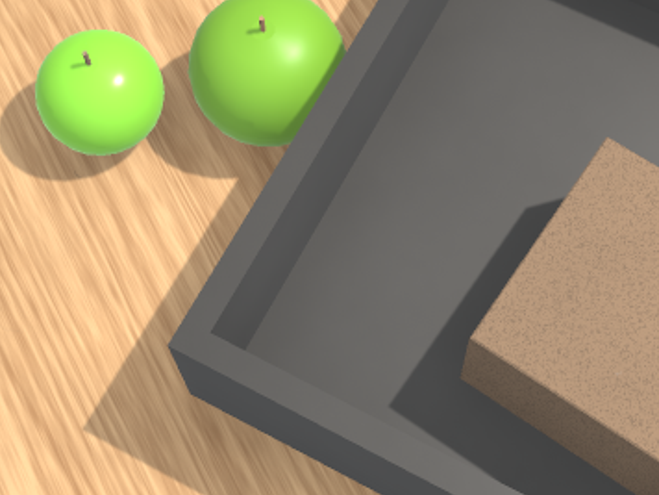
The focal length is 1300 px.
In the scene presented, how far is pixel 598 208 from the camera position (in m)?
0.562

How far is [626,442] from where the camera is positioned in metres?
0.528

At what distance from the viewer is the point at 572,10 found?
2.200 feet

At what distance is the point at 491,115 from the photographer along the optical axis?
64.9 centimetres

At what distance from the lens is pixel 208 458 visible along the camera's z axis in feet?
1.949

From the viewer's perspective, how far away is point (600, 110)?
64.9cm

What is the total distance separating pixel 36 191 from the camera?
64.4 centimetres

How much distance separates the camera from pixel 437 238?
626mm
